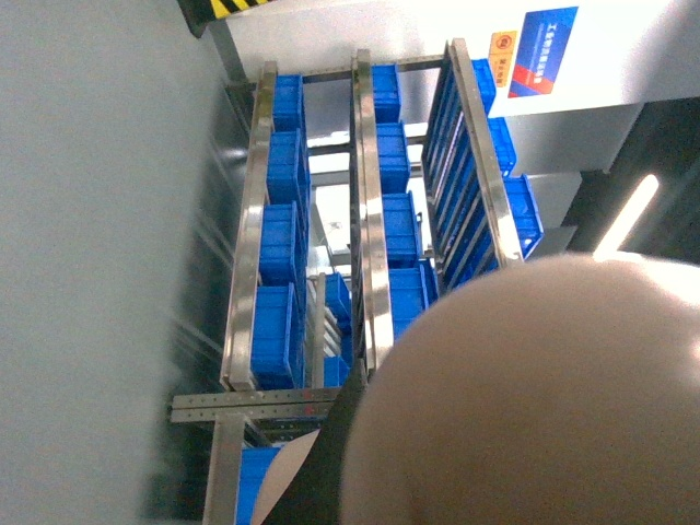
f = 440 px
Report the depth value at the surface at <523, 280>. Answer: That's 2.8 in.
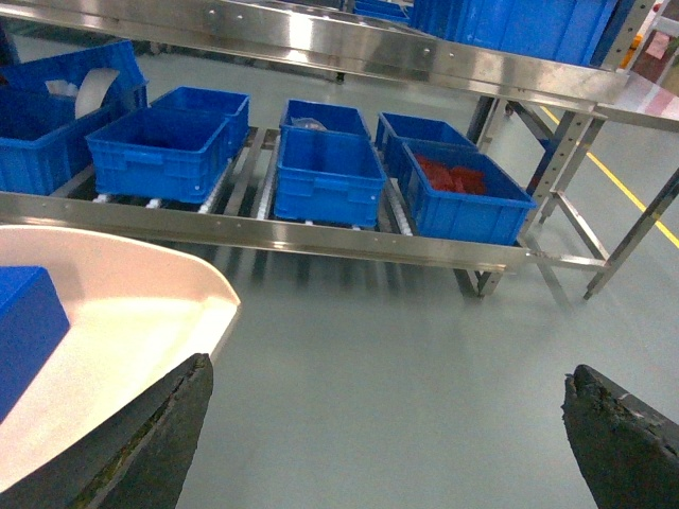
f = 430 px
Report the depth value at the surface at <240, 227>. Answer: That's 49.7 in.
